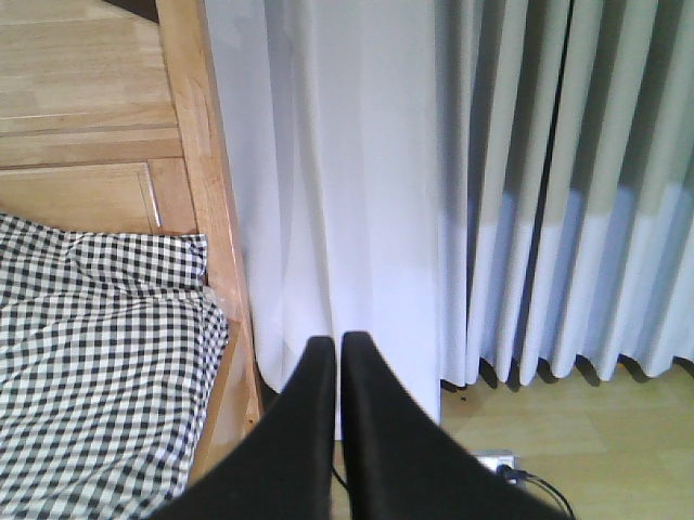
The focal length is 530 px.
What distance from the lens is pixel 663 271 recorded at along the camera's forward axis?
1.312 m

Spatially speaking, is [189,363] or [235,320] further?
[235,320]

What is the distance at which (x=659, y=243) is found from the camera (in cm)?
127.7

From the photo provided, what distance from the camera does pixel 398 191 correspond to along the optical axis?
1.052 metres

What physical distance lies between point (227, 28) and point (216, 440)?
0.695 meters

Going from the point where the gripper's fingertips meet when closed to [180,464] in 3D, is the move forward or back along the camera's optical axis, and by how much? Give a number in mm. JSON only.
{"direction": "forward", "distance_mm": 548}

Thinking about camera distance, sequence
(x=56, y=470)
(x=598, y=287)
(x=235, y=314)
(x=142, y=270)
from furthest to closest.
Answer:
(x=598, y=287)
(x=235, y=314)
(x=142, y=270)
(x=56, y=470)

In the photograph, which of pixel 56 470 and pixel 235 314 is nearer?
pixel 56 470

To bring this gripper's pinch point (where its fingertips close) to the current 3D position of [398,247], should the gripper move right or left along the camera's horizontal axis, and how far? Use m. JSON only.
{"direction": "right", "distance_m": 0.128}

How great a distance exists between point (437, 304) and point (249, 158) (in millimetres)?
491

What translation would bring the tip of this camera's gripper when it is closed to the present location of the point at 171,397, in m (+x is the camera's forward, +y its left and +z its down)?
(0.613, 0.221, 0.186)

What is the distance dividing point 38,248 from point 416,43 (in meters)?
0.742

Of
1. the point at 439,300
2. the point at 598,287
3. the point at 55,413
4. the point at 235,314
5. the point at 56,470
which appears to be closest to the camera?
the point at 56,470

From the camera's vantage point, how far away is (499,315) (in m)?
1.351

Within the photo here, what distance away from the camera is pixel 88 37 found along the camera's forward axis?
84.5 centimetres

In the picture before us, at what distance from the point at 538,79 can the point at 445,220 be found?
335mm

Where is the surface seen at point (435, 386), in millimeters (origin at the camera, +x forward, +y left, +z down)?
(1206, -223, 331)

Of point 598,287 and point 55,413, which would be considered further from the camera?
point 598,287

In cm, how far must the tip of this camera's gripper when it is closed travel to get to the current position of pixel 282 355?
104.4

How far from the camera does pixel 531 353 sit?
1.353m

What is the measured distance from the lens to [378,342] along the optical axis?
1.151 m

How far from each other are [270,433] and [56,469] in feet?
2.117

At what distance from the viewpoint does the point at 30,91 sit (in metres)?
0.877

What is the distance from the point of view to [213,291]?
40.11 inches

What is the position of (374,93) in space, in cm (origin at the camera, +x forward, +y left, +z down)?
(99.4, -7.3, -26.6)

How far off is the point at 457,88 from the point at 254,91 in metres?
0.398

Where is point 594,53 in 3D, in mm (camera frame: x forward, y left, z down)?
(1076, -513, -365)
